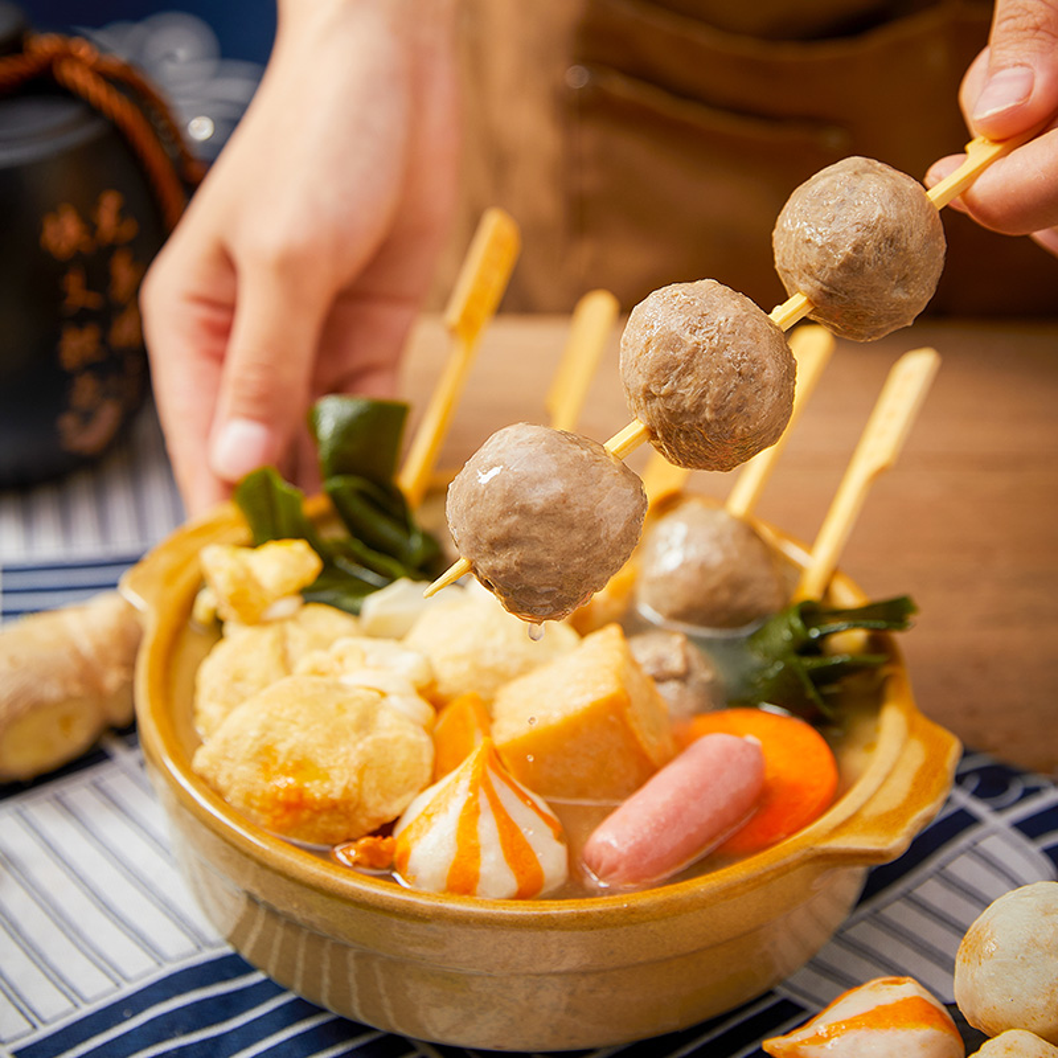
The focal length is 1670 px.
how long is the fried tofu puff @ 318,761
Answer in cm. Number only.

4.9

How much is the width of the three meatball skewer @ 714,384, in cm? Number only.

3.4

Could you work out the distance between the ceramic pot @ 525,938 and the fried tofu puff @ 318,761, in cm? Number only.

6.0

